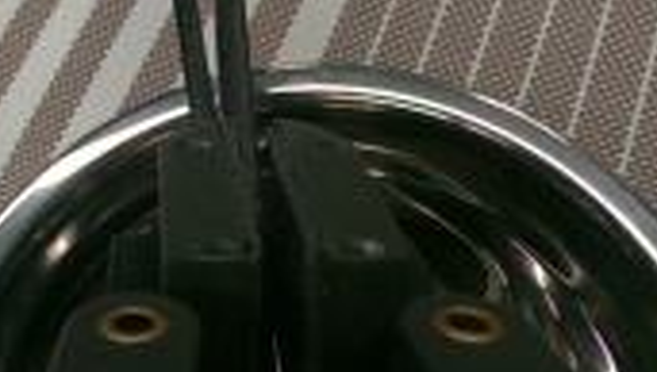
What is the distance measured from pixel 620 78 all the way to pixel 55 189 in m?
0.138

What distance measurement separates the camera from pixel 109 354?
0.064 m

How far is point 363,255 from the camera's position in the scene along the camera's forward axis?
7.5cm

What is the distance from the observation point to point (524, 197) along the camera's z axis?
0.513 ft

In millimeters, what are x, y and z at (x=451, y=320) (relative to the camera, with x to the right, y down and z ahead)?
(10, 11, 75)

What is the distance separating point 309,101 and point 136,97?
0.077 meters

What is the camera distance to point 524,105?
0.699ft

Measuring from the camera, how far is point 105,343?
0.215 ft

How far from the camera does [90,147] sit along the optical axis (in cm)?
15.5

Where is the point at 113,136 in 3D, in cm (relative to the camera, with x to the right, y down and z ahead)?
(-4.1, -0.9, 15.5)

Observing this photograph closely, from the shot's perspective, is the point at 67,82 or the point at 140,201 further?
the point at 67,82

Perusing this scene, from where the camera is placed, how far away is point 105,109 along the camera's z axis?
0.217m

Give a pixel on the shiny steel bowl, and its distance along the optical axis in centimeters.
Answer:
(597, 186), 14.8 centimeters

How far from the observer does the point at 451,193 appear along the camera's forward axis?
164mm

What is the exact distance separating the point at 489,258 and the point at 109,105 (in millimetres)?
108

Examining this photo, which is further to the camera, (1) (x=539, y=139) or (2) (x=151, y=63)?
(2) (x=151, y=63)

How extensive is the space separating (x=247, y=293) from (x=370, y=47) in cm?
15.4
